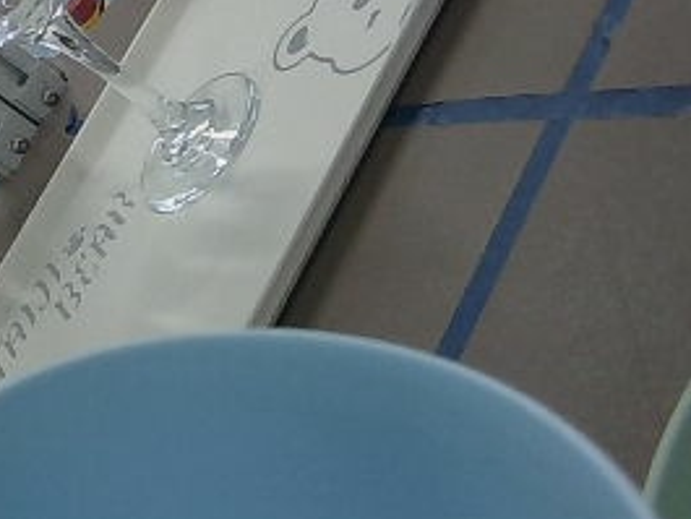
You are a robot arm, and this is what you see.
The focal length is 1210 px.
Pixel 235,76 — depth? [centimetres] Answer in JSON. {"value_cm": 53.1}
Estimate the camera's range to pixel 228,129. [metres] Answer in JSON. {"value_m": 0.510}
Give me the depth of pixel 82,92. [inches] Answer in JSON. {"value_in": 25.6}
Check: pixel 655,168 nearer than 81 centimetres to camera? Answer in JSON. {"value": true}
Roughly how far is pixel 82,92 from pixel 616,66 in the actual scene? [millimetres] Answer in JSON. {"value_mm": 359}
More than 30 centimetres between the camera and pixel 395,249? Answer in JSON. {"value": true}
